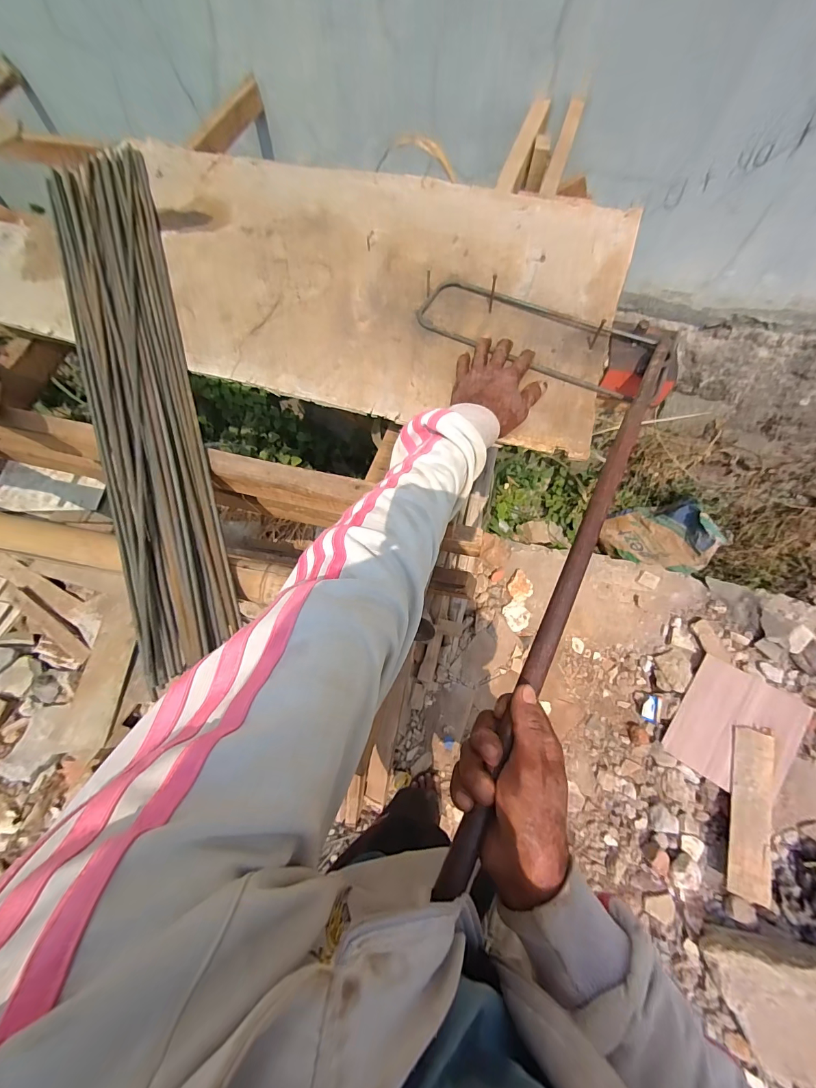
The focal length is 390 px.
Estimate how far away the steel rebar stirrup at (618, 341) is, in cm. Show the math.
Edge pixels: (417, 309), (675, 385)
Physical size ≈ 38.1 cm
Size in the image = √((675 - 417)² + (385 - 309)²) = 269 px
Distance = focal length · physical size / size in the image = 390 · 38.1 / 269 = 55.2 cm
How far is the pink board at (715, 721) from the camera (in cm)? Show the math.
Edge pixels: (680, 703), (794, 760)
Physical size ≈ 39.1 cm
Size in the image = √((794 - 680)² + (760 - 703)²) = 127 px
Distance = focal length · physical size / size in the image = 390 · 39.1 / 127 = 120.1 cm
